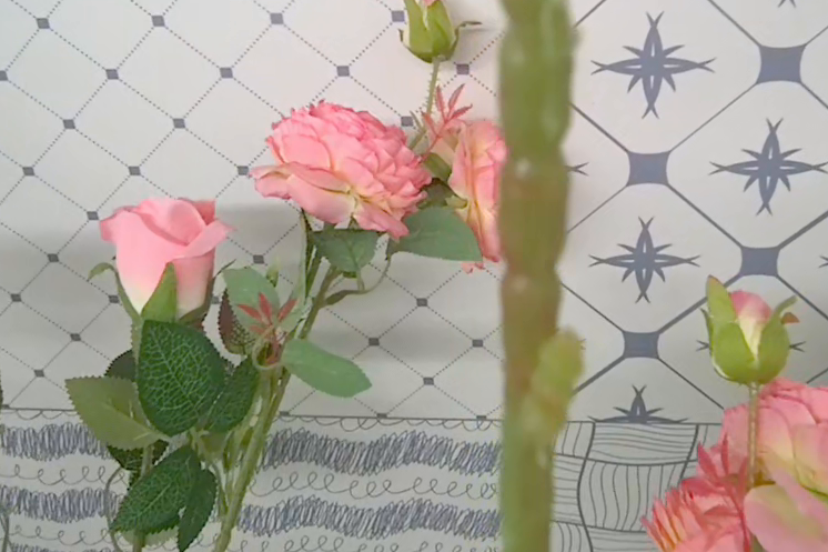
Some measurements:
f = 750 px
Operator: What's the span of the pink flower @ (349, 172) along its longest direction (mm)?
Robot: close to 69 mm
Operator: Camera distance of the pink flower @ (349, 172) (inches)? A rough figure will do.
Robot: Around 12 in.
